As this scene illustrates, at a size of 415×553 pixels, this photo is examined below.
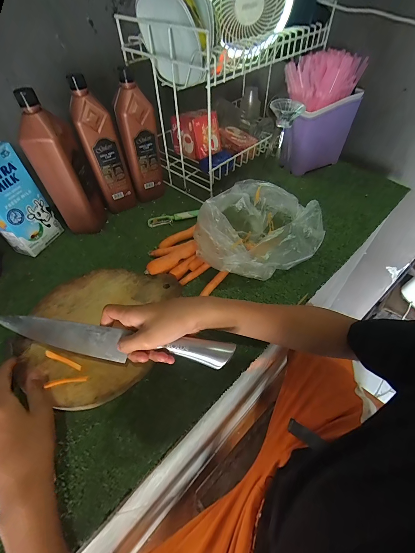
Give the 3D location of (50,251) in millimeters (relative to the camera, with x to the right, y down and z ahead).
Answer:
(-335, -53, 560)

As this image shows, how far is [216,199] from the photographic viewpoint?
18.57 inches

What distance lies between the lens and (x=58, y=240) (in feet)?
1.91

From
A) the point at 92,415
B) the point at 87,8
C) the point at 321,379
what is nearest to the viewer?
the point at 92,415

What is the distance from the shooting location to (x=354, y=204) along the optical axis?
62.5 centimetres

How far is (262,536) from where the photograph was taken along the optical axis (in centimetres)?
34.0

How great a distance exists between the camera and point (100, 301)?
0.45 m

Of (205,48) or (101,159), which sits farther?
(101,159)

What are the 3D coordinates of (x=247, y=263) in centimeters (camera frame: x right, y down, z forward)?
(6.3, -2.0, 41.0)

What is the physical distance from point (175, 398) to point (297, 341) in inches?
7.48

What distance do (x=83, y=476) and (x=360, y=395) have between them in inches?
20.60

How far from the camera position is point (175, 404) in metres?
0.36

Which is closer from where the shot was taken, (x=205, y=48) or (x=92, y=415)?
(x=92, y=415)

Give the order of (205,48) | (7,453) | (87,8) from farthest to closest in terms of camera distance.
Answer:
(87,8) → (205,48) → (7,453)

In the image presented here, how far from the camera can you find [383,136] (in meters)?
0.70

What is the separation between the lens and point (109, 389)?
0.36 m

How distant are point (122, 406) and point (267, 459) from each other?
31.8cm

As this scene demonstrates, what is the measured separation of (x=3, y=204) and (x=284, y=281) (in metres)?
0.53

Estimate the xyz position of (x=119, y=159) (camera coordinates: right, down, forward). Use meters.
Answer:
(-0.189, -0.253, 0.567)

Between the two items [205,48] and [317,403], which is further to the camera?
[317,403]

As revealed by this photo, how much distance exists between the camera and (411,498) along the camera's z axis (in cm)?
27.0

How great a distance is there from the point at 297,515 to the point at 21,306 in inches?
20.06

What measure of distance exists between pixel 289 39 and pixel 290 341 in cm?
61.7
